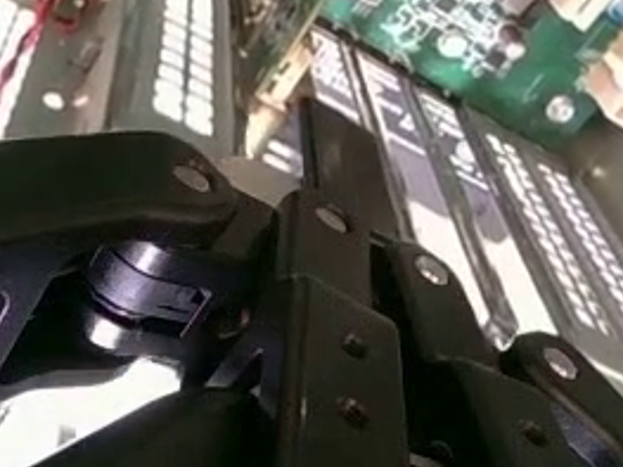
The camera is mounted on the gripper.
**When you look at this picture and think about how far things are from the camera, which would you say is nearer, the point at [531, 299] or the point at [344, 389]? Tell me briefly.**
The point at [344, 389] is closer to the camera.

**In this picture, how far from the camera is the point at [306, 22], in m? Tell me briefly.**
The depth is 0.179 m.

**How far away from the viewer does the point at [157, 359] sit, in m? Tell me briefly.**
Its depth is about 0.111 m.

